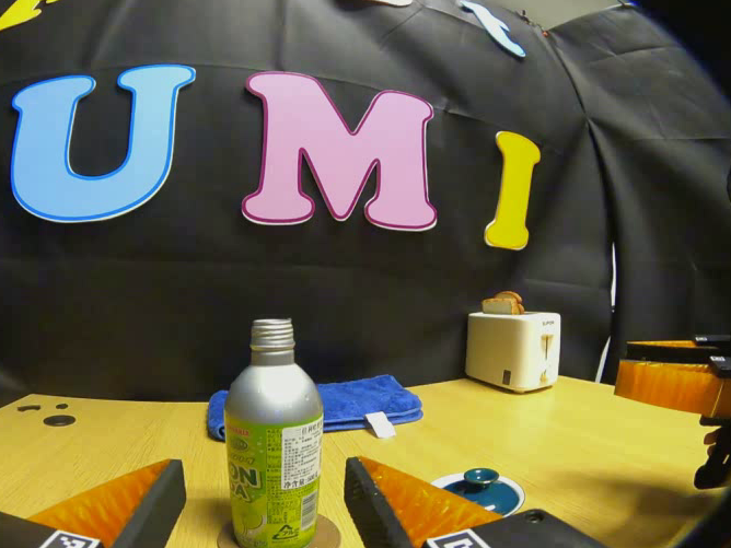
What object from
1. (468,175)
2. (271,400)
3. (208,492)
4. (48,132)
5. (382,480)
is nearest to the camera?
(382,480)

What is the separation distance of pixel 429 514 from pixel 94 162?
0.591 m

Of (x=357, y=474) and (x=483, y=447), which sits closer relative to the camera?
(x=357, y=474)

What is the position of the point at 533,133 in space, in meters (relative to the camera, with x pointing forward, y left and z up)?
(0.750, -0.450, 0.396)

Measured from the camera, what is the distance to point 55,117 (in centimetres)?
34.4

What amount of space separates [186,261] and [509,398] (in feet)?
2.040

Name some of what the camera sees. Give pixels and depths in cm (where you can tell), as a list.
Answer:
- blue teacup (482, 488)
- table (24, 459): 19.6 cm
- water bottle (274, 433)

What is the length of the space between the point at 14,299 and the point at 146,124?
15.45 inches

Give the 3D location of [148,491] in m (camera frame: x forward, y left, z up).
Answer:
(0.084, 0.072, -0.090)

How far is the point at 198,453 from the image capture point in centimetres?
33.8

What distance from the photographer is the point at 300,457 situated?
0.180m

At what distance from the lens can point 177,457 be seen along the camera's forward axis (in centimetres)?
31.5

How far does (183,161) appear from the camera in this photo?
1.481ft

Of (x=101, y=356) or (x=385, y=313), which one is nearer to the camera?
(x=101, y=356)

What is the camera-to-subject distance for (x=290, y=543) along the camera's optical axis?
0.175 meters

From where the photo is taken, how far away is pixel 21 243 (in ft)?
1.134

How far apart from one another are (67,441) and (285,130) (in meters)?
0.616

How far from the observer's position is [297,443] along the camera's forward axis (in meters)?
0.179
